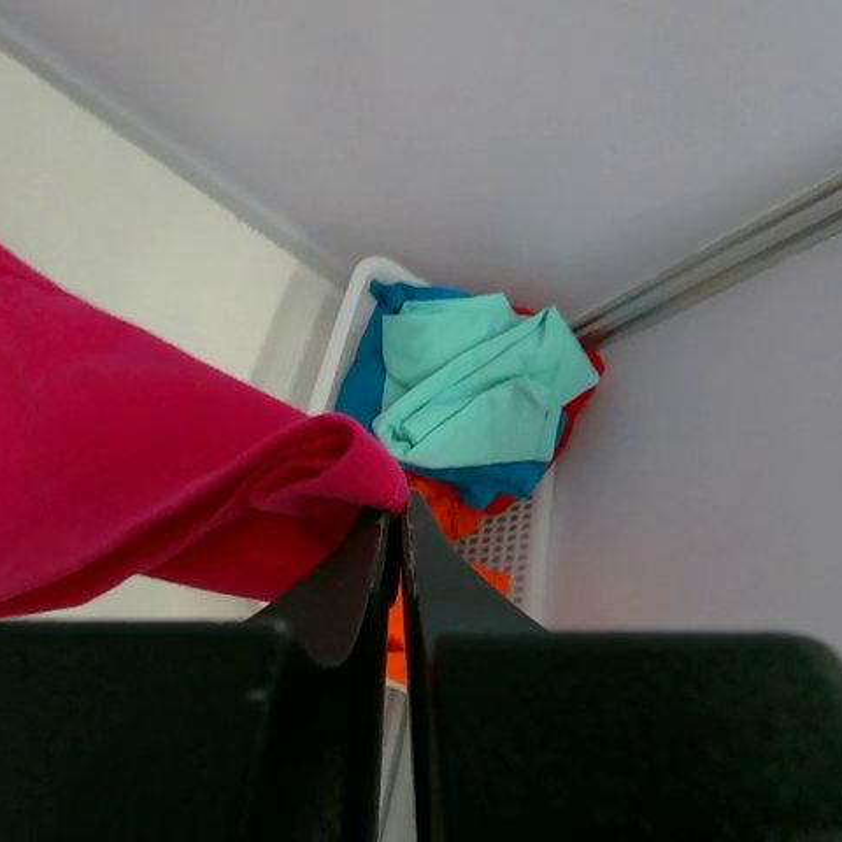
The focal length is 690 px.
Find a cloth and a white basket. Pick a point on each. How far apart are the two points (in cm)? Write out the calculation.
Cloth: at (483, 376), depth ≈ 61.8 cm
White basket: at (511, 542), depth ≈ 65.0 cm
Offset across the image ≈ 15.8 cm
Depth offset = 65.0 - 61.8 = 3.2 cm
Straight-line distance = √(offset across the image² + depth offset²) = √(15.8² + 3.2²) = 16.1 cm
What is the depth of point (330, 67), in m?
0.560
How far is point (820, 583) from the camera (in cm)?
43.0
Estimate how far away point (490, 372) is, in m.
0.618
